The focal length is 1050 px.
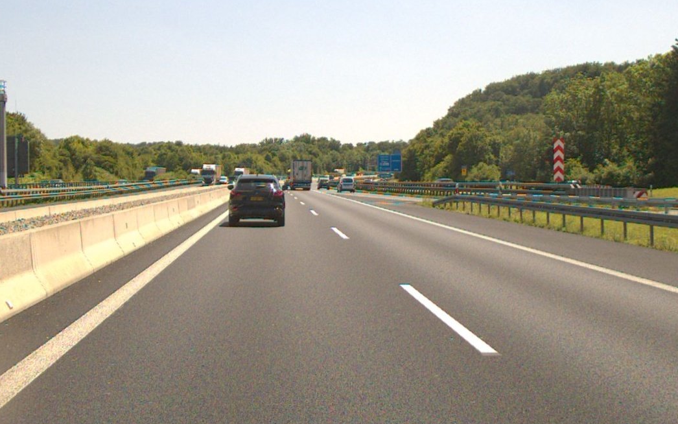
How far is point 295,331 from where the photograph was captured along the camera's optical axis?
1042cm

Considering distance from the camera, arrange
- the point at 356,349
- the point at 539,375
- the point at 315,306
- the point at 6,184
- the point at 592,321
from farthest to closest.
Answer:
the point at 6,184 → the point at 315,306 → the point at 592,321 → the point at 356,349 → the point at 539,375

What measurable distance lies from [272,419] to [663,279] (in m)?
11.4

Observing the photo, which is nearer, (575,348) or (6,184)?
(575,348)

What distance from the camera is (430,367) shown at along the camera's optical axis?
28.2 feet

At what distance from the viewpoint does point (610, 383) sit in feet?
26.5

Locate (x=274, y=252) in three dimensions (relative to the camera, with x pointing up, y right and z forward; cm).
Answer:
(-79, -132, 2135)

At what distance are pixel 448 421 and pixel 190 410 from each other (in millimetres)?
1660

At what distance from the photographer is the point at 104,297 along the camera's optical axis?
13273 millimetres

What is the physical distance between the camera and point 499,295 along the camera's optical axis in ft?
46.2

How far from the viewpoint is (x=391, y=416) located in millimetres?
6833

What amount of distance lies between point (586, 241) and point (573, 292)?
1265cm

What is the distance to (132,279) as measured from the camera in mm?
15445

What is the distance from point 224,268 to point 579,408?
36.2 feet

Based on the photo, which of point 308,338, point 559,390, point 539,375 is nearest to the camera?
point 559,390

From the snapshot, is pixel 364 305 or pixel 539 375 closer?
pixel 539 375

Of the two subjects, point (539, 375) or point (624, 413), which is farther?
point (539, 375)

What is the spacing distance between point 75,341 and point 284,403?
3.22 metres

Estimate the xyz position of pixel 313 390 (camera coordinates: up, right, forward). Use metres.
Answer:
(-1.21, -0.18, 7.49)

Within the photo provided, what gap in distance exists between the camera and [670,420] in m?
6.91

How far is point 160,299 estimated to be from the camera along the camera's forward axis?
1304cm

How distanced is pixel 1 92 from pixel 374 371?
242 ft

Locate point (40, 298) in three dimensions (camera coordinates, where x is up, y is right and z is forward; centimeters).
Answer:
(-100, -361, 1258)
